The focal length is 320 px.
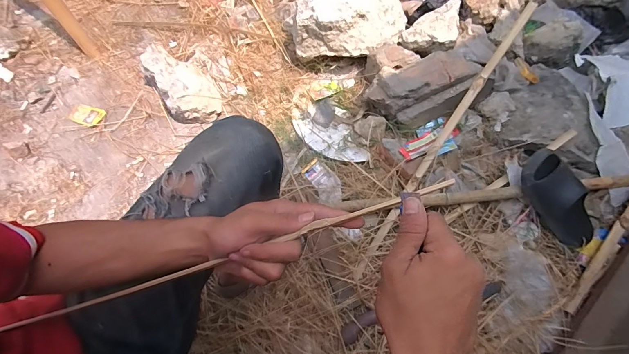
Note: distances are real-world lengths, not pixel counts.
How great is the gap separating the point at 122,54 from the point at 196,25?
27.8 centimetres

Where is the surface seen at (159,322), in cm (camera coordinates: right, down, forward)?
(-21.1, 19.8, 43.7)

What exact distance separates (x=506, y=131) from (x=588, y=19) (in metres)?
0.550

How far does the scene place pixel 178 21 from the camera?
118.7 centimetres

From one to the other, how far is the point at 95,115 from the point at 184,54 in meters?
0.352

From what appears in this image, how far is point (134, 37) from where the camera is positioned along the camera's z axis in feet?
3.796

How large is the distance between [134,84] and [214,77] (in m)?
0.266

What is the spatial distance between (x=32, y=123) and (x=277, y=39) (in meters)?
0.823

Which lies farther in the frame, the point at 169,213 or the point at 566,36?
the point at 566,36

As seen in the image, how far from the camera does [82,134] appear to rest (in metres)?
0.991

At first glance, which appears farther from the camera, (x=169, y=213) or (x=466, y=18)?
(x=466, y=18)

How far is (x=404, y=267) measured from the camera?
0.840ft

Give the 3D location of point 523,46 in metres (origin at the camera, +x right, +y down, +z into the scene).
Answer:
(0.686, -0.428, 1.055)

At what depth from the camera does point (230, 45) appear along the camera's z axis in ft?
3.765

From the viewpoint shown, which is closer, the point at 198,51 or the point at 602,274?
the point at 602,274

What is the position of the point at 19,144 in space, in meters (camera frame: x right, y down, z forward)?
(-0.871, -0.096, 0.947)

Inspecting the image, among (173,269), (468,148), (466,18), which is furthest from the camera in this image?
(466,18)

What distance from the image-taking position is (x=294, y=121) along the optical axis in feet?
3.386

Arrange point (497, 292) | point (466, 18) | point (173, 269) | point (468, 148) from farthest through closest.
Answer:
point (466, 18)
point (468, 148)
point (497, 292)
point (173, 269)

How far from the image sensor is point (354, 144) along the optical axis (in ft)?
3.238

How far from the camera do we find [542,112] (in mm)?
947

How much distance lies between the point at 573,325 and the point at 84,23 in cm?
172.5

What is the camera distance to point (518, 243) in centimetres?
86.4
